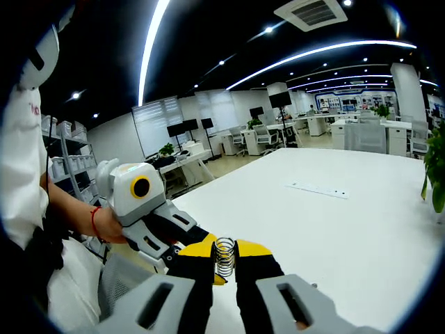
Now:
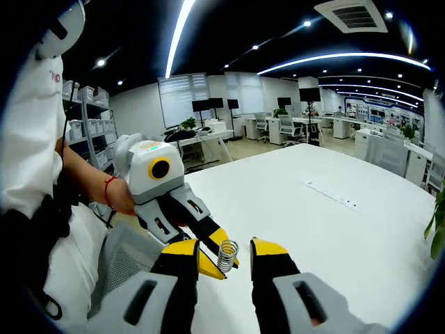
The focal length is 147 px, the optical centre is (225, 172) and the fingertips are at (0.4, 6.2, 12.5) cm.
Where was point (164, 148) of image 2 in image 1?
[142, 167]
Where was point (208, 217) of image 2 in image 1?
[196, 226]
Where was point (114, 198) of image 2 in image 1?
[102, 228]
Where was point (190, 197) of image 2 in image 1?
[175, 212]
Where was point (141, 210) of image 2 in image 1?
[129, 231]
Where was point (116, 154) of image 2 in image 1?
[98, 180]
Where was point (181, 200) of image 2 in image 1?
[166, 216]
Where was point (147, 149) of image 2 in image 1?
[127, 170]
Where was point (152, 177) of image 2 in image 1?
[135, 197]
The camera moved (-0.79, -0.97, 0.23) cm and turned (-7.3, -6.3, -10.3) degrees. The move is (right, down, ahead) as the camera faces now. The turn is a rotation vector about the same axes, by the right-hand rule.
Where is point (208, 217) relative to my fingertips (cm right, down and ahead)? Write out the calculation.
Match in image 1: (196, 226)
Lens distortion: too large to triangulate
Depth: about 17.2 cm
Right of the camera: about -2.0 cm
Down from the camera: about 5.5 cm
From the fingertips = (right, down, depth) - fingertips = (-2.0, 5.5, 17.2) - (0.4, 6.2, 12.5) = (-2.4, -0.7, 4.7) cm
Between the fingers? no
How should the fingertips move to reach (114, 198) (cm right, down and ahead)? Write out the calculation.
Match in image 1: (102, 228)
Lens distortion: too large to triangulate
Depth: about 17.7 cm
Right of the camera: about -17.3 cm
Down from the camera: about 4.1 cm
From the fingertips = (right, down, depth) - fingertips = (-17.3, 4.1, 17.7) - (0.4, 6.2, 12.5) = (-17.7, -2.1, 5.2) cm
Between the fingers? no
